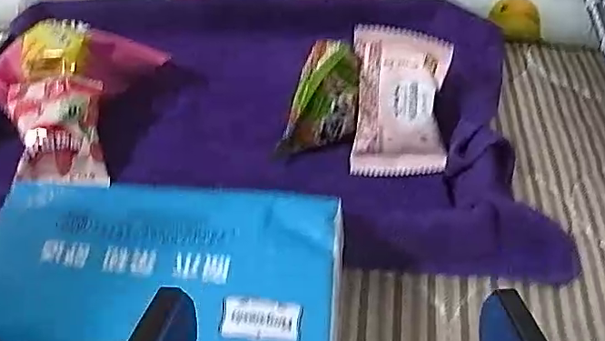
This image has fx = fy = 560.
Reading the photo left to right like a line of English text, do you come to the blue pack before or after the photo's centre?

Before

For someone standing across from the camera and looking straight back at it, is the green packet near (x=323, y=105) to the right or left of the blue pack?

Left

